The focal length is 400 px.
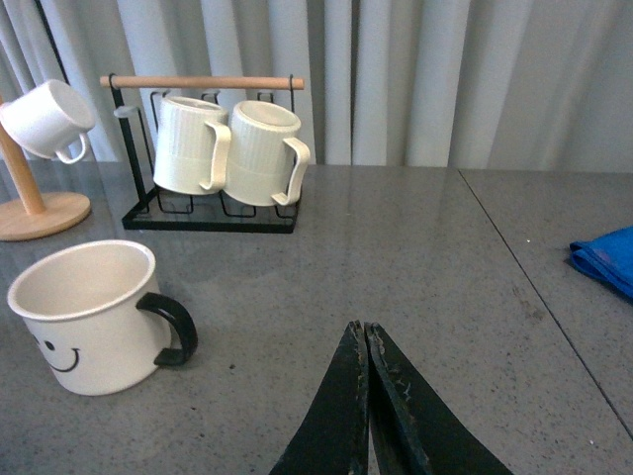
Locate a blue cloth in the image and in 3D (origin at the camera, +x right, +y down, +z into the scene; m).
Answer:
(605,259), at (0.307, 0.019, 0.415)

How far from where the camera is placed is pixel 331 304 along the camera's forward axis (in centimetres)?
39.4

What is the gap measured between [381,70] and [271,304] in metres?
0.448

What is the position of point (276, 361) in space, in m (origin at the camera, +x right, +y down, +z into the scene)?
(-0.034, 0.100, 0.330)

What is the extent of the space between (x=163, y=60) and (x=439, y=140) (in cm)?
49.3

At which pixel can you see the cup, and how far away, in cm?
(87, 317), 25.2 cm

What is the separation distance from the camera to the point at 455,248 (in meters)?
0.482

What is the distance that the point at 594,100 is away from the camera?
67.8 centimetres

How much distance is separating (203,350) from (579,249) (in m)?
0.422

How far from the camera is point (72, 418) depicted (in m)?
0.284

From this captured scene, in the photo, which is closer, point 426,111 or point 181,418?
point 181,418

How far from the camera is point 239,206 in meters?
0.581

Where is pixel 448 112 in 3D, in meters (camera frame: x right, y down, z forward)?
(0.228, -0.225, 0.680)

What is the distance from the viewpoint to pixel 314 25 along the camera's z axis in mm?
626

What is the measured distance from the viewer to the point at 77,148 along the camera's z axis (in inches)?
19.87

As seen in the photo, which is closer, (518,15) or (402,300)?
(402,300)

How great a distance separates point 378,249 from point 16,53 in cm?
68.5

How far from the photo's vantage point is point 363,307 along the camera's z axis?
0.390 metres

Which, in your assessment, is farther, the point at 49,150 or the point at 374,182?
the point at 374,182
